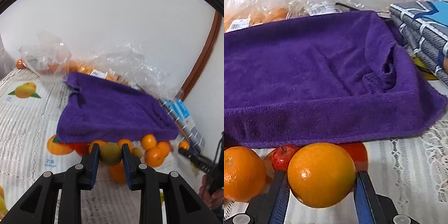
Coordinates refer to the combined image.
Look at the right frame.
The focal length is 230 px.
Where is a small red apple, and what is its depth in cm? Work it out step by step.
Position in the image: (283, 157)
Endpoints: (273, 169), (289, 145)
Apparent span = sqrt((289 - 273)^2 + (169 - 145)^2) = 29 px
Physical span ≈ 2.1 cm
Distance = focal length * physical span / apparent span = 230 * 2.1 / 29 = 16.7 cm
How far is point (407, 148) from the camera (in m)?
0.167
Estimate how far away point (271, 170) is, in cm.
17.1
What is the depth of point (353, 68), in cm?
24.8
